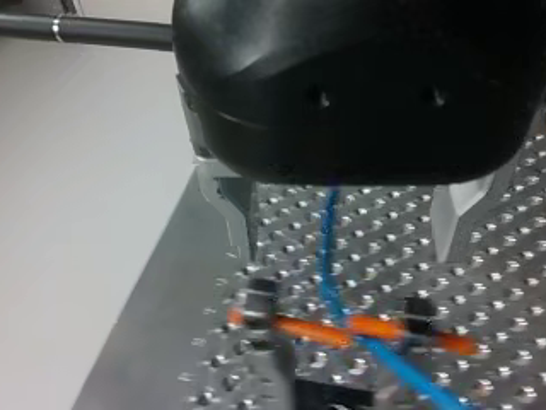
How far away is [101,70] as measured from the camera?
1.864 metres

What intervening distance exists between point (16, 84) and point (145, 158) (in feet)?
2.137

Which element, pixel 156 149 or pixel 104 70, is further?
pixel 104 70

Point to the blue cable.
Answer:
(328, 257)

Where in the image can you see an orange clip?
(350,328)

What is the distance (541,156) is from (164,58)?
170.2 centimetres

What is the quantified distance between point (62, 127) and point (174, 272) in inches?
58.72

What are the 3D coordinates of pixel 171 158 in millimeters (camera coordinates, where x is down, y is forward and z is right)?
(-134, 1521, -291)

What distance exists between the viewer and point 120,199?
1.407 meters

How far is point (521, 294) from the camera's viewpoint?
0.918 ft

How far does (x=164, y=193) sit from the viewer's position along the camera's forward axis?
4.638ft

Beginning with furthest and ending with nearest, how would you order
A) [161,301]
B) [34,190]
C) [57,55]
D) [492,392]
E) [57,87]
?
[57,55] → [57,87] → [34,190] → [161,301] → [492,392]

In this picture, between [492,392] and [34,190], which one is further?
[34,190]

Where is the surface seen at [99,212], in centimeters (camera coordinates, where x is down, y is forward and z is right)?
(2.1, 137.3, -44.5)

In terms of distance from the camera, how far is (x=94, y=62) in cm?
190.4

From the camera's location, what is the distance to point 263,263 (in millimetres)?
312

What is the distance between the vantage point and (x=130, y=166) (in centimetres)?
150.4

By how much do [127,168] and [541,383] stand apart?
138.1cm

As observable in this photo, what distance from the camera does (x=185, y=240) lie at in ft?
1.089
